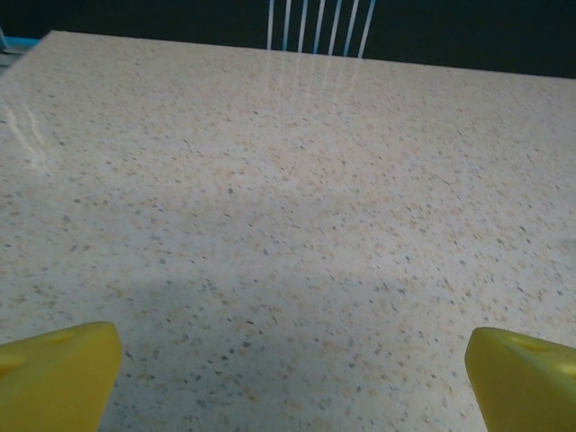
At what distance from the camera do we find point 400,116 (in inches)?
13.41

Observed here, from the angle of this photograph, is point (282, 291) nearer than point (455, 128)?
Yes

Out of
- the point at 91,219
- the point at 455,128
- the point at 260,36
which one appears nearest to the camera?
the point at 91,219

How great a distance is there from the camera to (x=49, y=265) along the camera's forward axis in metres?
0.192

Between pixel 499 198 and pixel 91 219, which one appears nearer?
pixel 91 219

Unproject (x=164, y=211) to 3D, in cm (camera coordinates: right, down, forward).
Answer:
(-8.0, -0.2, 22.7)

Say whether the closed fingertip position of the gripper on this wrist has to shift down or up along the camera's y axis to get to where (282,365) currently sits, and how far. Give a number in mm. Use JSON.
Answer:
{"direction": "down", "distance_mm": 38}

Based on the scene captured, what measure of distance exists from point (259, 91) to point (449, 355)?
0.279 m

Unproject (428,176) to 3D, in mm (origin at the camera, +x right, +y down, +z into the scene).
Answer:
(113, -31, 280)

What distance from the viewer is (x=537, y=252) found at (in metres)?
0.237

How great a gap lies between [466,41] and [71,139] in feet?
1.425

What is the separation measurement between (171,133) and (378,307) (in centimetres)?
20.7

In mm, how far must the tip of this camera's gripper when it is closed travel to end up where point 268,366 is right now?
85

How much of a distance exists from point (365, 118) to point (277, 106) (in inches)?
3.31

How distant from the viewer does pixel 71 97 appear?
1.004ft

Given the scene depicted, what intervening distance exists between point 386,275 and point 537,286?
97 mm

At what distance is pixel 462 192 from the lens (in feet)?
0.891

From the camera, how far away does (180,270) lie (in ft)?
0.654

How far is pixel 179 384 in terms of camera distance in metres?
0.158

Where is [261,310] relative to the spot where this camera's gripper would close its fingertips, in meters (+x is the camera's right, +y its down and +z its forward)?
(-0.015, 0.016, 0.095)

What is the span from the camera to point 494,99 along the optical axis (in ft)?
1.270

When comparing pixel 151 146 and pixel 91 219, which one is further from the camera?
pixel 151 146

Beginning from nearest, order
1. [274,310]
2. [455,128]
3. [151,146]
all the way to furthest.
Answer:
[274,310] → [151,146] → [455,128]

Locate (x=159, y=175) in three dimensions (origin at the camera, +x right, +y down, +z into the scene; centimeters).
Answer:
(-9.2, -2.9, 25.1)

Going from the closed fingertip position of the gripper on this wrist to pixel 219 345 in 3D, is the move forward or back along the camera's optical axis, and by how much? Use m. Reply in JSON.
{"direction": "forward", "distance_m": 0.080}

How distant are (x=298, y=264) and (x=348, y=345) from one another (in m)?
0.055

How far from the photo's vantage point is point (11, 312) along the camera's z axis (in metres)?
0.173
